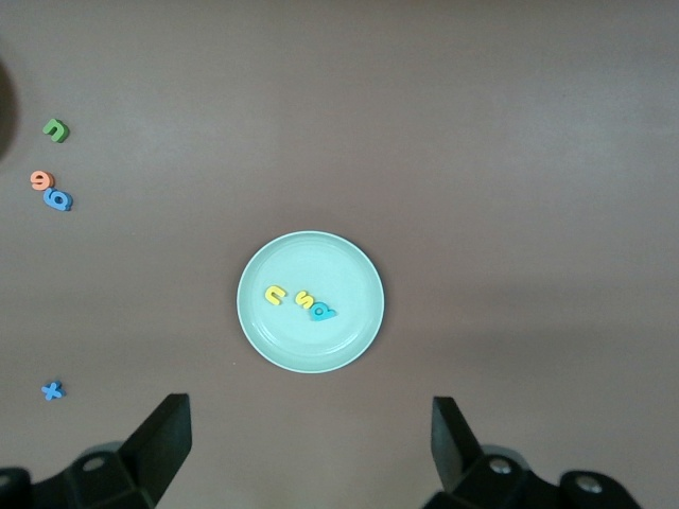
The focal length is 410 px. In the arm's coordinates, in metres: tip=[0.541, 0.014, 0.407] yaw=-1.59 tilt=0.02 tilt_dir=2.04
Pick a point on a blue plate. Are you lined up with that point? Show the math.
Blue plate: pixel (319, 338)
Going straight down, the gripper lands at: (336, 262)
Error right in the image ≈ -0.025 m
Error up in the image ≈ -0.108 m
Image right, in the arm's axes = (cos(yaw), sin(yaw)) = (cos(-1.59), sin(-1.59)) = (-0.019, -1.000)
Image up, in the arm's axes = (-sin(yaw), cos(yaw)) = (1.000, -0.019)
Move = error right × image right + error up × image up = -0.025 × (-0.019, -1.000) + (-0.108) × (1.000, -0.019) = (-0.108, 0.027) m
Target = tip + move = (0.541, 0.014) + (-0.108, 0.027) = (0.433, 0.041) m
Length of the move = √((-0.108)² + 0.027²) = 0.111 m
Lined up (within 0.02 m)? 0.111 ≥ 0.02, so no
